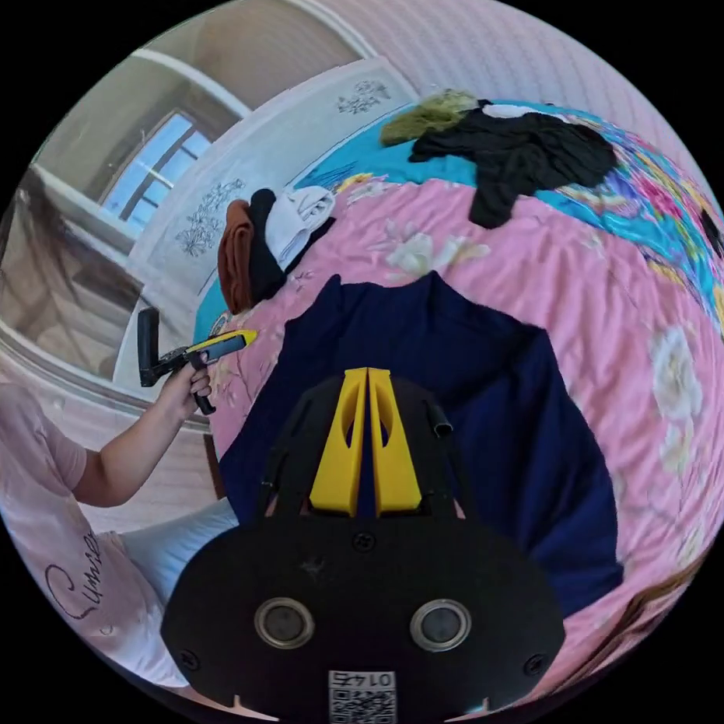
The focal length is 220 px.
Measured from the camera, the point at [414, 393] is 9.7 centimeters away.
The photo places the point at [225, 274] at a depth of 44.2 centimeters.
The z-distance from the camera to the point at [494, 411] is 17.8 centimeters.
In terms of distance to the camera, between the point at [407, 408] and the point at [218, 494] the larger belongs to the point at [218, 494].
